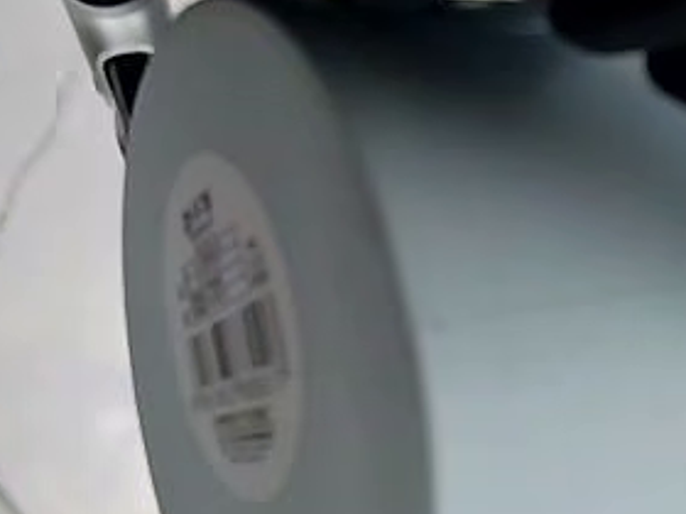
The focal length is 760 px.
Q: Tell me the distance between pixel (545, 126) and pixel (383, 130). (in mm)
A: 19
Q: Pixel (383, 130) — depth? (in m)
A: 0.075
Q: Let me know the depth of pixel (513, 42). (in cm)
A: 8.9
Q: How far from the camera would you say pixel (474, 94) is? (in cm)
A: 8.1
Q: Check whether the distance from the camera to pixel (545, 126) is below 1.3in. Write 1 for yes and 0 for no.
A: 0
